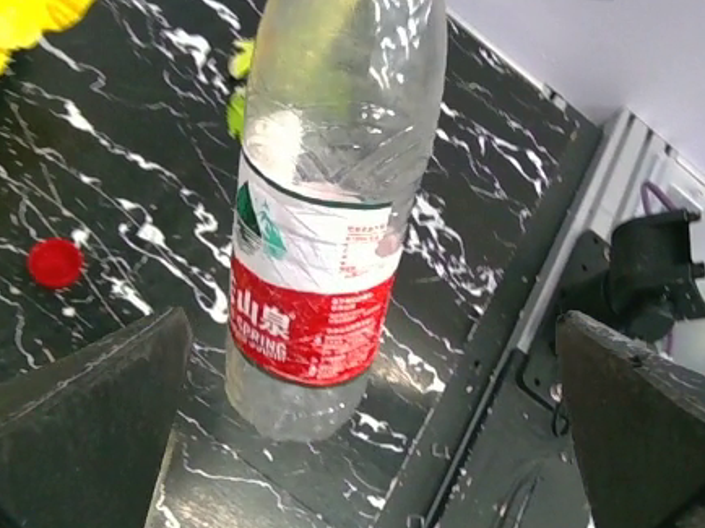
<question>Looking down the gripper's axis, how far ahead of the tips is the red cap at (54, 260)? Report lengths in cm.</question>
<answer>~18.4cm</answer>
<question>Is the red cap at (54, 260) located on the left relative to the gripper in this image?</question>
<answer>yes</answer>
